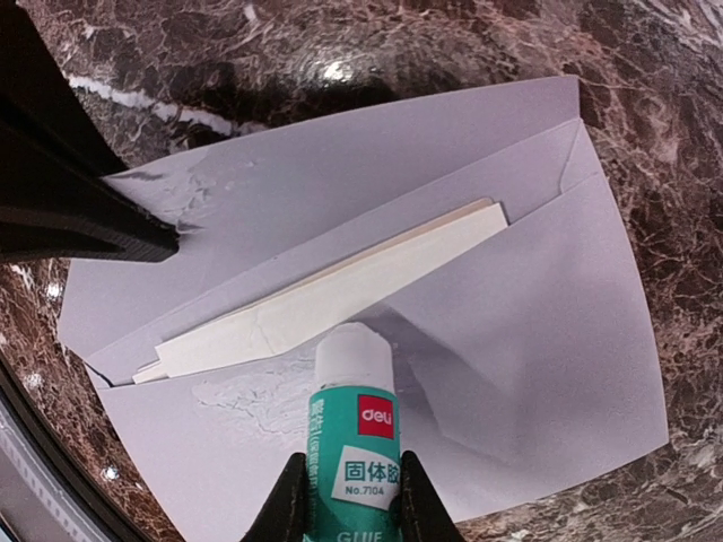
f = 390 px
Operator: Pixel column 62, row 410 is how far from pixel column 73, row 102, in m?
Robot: Approx. 0.194 m.
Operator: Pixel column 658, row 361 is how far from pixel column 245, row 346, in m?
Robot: Approx. 0.133 m.
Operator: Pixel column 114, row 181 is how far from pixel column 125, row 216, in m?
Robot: Approx. 0.010 m.
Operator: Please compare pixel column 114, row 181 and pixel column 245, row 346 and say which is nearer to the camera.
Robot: Pixel column 114, row 181.
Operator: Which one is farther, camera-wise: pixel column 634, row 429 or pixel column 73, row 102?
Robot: Pixel column 634, row 429.
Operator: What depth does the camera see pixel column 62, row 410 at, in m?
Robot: Approx. 0.174 m.
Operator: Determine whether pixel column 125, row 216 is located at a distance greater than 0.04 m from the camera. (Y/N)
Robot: Y.
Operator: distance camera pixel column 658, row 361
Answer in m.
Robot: Approx. 0.091 m.
